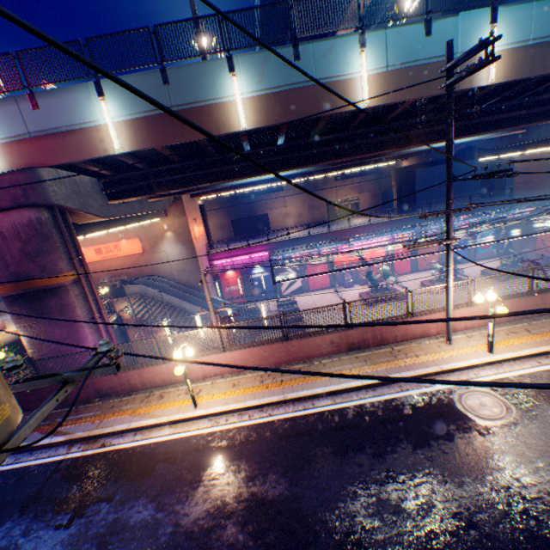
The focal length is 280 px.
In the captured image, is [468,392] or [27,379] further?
[468,392]

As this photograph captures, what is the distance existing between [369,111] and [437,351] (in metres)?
10.7

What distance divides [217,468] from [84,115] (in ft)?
43.2

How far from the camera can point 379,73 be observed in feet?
35.1

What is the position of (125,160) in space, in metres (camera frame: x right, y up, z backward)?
(-6.56, 5.05, -12.09)

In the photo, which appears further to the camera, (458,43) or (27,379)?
(458,43)

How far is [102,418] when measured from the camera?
1018 centimetres

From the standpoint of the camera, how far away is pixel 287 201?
52062 mm

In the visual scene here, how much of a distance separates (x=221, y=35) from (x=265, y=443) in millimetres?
13884

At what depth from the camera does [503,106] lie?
14117mm

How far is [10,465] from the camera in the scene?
909 cm

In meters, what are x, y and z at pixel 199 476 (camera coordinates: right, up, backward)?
(-2.06, -5.52, -7.54)

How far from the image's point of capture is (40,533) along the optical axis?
22.5 ft

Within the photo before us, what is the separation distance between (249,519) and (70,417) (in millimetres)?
8420

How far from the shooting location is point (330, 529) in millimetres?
5852

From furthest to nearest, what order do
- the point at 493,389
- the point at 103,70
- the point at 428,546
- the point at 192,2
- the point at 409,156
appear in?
1. the point at 409,156
2. the point at 192,2
3. the point at 493,389
4. the point at 428,546
5. the point at 103,70

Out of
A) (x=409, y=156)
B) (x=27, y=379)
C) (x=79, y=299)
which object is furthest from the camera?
(x=409, y=156)

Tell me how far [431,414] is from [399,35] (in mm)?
13315

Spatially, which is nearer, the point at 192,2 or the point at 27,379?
the point at 27,379

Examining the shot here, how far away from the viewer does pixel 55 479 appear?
8281 millimetres

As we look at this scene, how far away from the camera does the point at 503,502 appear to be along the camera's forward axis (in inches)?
227

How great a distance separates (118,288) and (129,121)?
1810 centimetres

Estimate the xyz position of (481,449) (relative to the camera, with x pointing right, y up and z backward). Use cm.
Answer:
(519, -437, -690)
